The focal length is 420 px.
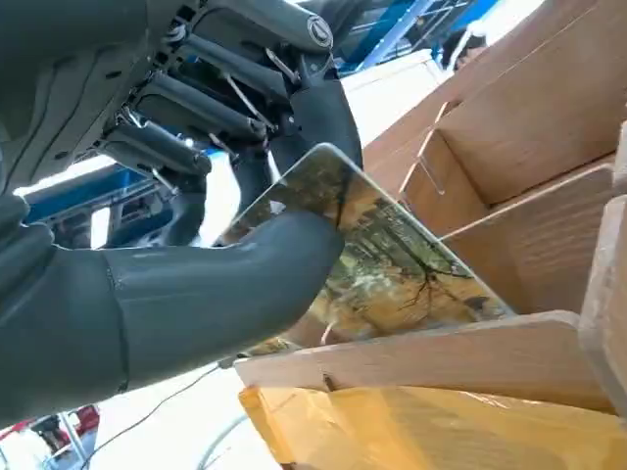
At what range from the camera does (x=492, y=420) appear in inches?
3.68

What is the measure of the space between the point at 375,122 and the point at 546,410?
1.453ft

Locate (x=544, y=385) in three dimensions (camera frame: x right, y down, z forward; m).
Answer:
(0.044, 0.029, 0.078)

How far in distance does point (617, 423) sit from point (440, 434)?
0.05m

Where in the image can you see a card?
(385, 265)

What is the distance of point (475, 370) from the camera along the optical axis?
0.09 meters

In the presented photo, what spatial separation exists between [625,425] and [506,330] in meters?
0.02

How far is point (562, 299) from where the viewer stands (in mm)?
106

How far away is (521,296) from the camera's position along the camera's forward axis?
114 millimetres

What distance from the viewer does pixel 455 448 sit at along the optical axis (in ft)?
0.36

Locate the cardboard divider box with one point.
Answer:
[532, 246]

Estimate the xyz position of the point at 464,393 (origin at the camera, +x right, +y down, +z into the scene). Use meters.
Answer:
(0.035, 0.037, 0.096)

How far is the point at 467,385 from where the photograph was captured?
9.6 cm

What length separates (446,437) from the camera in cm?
11.1

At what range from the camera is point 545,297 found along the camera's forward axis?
109 mm
